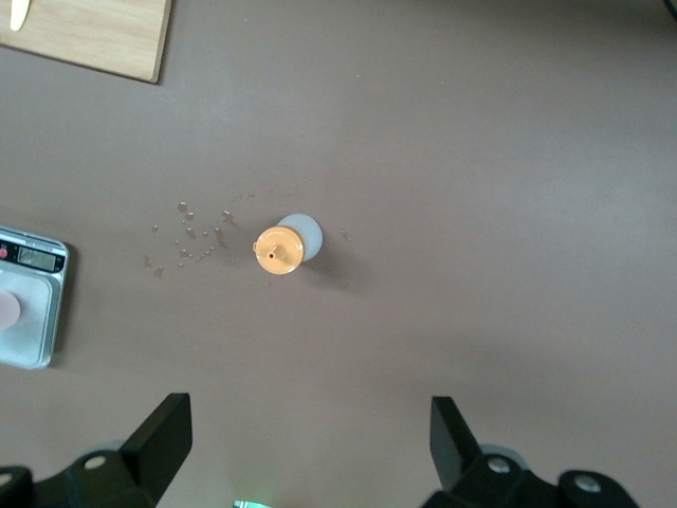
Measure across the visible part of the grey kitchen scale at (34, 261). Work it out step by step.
Real span ≈ 19.9 cm
Edge pixels: (34, 235), (34, 367)
Span in pixels = 367 − 235 = 132 px
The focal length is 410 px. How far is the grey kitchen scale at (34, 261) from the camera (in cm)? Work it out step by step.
Distance = focal length × real span ÷ span in pixels = 410 × 19.9 ÷ 132 = 61.8 cm
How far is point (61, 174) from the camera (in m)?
0.607
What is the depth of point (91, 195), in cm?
61.0
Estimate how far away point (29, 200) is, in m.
0.614
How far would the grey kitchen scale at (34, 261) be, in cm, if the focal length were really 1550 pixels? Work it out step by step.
Distance = focal length × real span ÷ span in pixels = 1550 × 19.9 ÷ 132 = 233.7 cm
